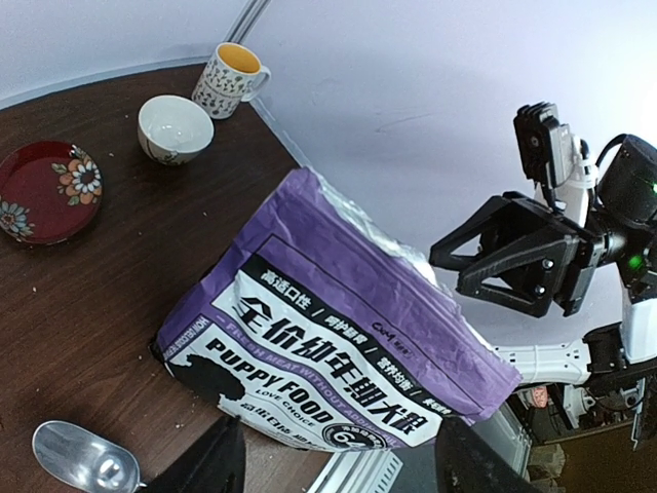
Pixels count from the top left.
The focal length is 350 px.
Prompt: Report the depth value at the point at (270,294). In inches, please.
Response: 8.4 inches, roughly.

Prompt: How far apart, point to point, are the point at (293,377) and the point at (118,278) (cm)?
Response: Approximately 26.5 centimeters.

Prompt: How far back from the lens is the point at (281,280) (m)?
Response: Looks like 0.208 meters.

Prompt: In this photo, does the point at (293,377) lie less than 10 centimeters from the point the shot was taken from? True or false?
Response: false

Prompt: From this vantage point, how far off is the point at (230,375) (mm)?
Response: Roughly 272 millimeters.

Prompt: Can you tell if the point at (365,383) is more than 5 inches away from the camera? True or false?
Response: true

